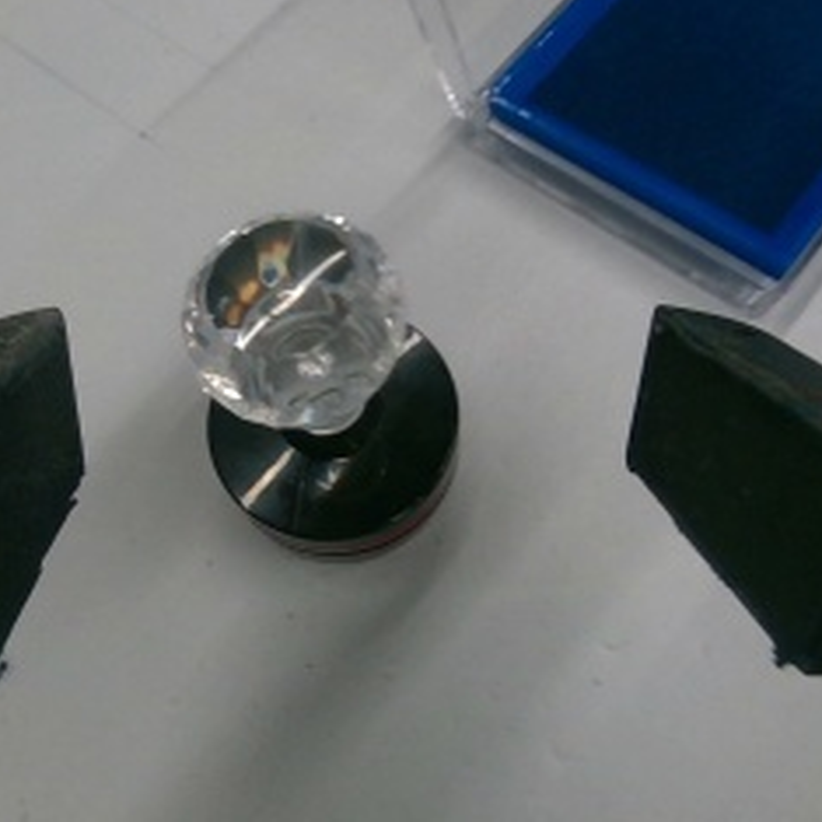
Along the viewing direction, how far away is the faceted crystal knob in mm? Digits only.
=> 112
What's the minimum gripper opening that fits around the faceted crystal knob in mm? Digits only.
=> 31
